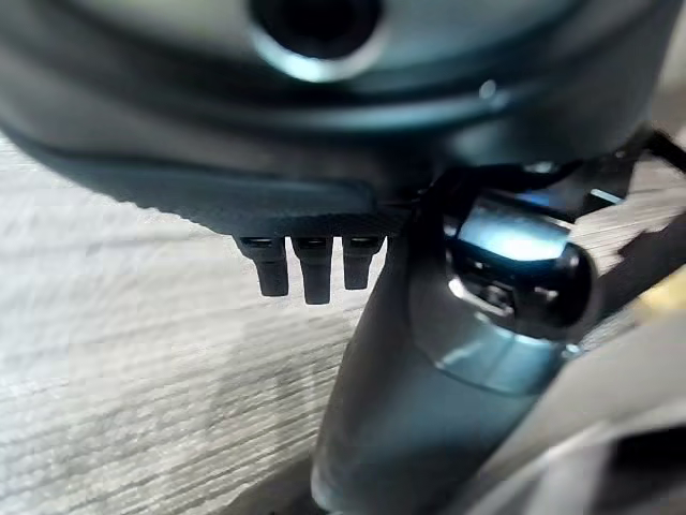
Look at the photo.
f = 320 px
**Question:** Which is further off, the spot at pixel 142,159 or the spot at pixel 542,470?
**Answer:** spot at pixel 542,470

**Question:** What's the camera's distance to the spot at pixel 567,177 (centimeters)?
**Answer:** 5.8

**Question:** How far apart are the spot at pixel 343,195 and the spot at pixel 442,291 in real space, point to point (centimeters)?
**Answer:** 2.5

**Question:** distance from the spot at pixel 524,43 to the spot at pixel 480,430 (centimeters)?
**Answer:** 6.2

